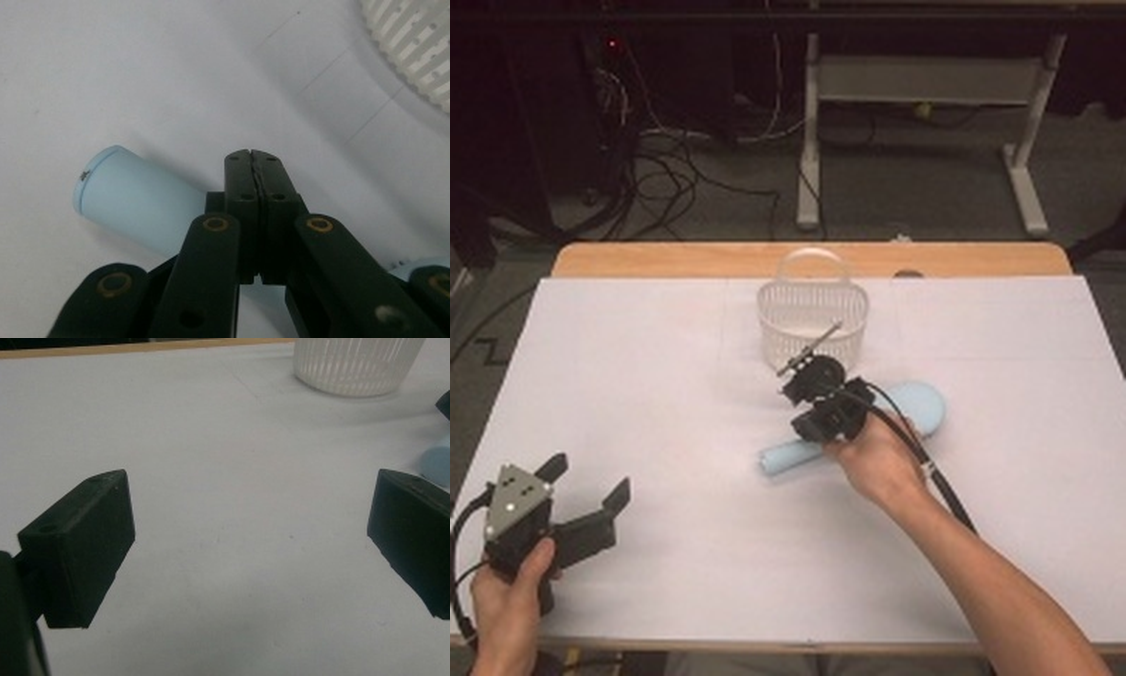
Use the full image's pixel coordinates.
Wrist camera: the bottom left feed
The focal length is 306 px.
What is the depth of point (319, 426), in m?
0.272
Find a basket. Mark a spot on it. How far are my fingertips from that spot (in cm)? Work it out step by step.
Where the fingertips would meet: at (251, 494), depth ≈ 10.8 cm
Basket: at (357, 366), depth ≈ 29.2 cm
Ahead = object depth − fingertip depth = 29.2 − 10.8 = 18.4 cm
Right of the fingertips ≈ 11.1 cm
Down from the fingertips ≈ -13.0 cm
Distance = √(ahead² + right² + down²) = √(18.4² + 11.1² + (-13.0)²) = 25.1 cm
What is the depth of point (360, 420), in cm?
28.6
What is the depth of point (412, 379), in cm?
37.4
